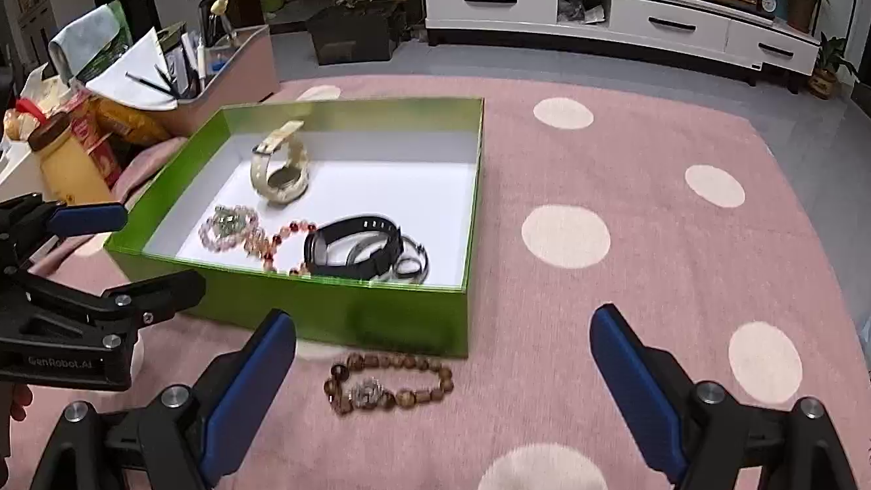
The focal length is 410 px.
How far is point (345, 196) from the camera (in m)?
0.364
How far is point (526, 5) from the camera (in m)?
1.610
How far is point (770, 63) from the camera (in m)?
1.421
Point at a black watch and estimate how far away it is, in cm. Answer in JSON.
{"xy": [375, 265], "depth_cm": 27.2}
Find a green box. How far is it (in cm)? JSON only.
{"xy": [412, 318], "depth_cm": 21.3}
